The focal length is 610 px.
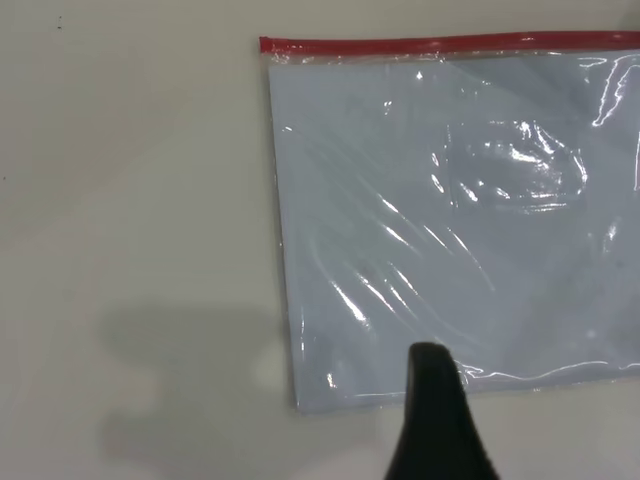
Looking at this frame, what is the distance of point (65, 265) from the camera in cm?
36.1

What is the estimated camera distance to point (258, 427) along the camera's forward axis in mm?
364

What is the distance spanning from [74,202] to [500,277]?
27.1 centimetres

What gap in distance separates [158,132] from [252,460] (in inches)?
8.16

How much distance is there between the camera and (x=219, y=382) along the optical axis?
365 mm

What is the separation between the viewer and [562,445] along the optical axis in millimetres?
396

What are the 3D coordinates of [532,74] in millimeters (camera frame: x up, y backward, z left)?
(119, -426, -142)

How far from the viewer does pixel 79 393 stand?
351mm

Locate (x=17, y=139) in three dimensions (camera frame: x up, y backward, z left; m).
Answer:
(0.064, -0.368, 0.184)

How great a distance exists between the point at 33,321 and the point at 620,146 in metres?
0.394

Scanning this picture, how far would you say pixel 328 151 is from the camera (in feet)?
1.307

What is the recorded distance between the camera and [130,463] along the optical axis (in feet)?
1.146

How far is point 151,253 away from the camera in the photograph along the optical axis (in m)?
0.371

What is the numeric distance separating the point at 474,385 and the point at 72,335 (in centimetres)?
24.5

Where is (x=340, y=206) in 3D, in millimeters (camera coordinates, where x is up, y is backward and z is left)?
(26, -394, -9)

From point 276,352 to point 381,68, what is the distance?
0.200 metres

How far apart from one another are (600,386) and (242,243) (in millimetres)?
252

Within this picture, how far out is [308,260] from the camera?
1.261 feet
